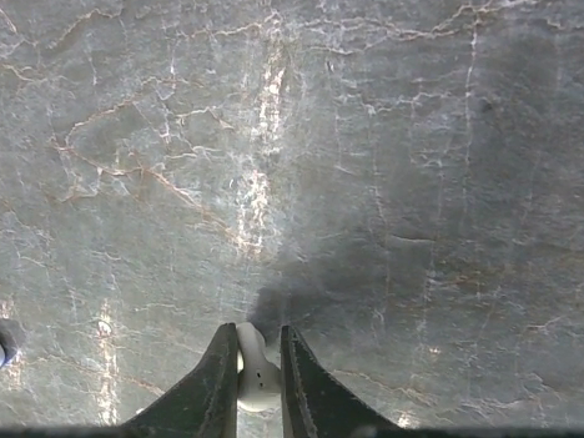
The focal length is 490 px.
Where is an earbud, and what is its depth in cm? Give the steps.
Pixel: (258, 374)
Opposite edges: (257, 331), (259, 410)
Size in pixels = √((259 - 257)² + (410 - 331)²) = 79 px
Actual size ≈ 2.5 cm
Distance = focal length · actual size / size in pixels = 490 · 2.5 / 79 = 15.5 cm
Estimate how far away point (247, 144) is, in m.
0.137
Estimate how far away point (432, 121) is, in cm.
11.7
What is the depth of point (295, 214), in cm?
14.0
